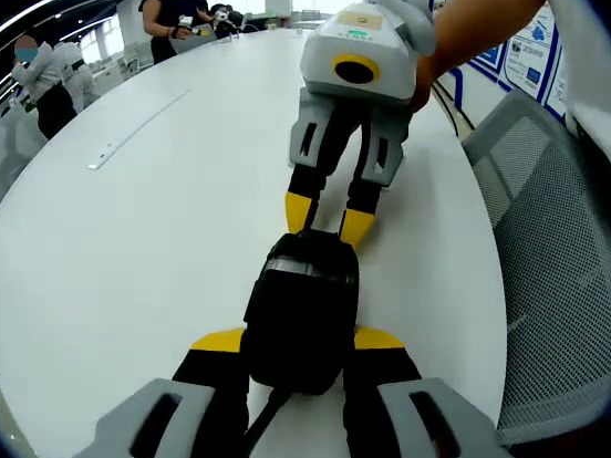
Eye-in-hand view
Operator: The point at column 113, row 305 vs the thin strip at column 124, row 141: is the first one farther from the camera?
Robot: No
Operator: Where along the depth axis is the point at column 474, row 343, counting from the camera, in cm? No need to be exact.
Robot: Around 14 centimetres.
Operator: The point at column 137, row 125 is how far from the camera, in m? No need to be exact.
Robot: 0.35 metres, roughly.
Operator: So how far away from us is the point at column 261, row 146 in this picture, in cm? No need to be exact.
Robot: Somewhere near 29 centimetres.
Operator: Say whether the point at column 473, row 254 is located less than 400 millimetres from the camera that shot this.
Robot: Yes
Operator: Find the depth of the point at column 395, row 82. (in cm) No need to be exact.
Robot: I'd estimate 11 centimetres.
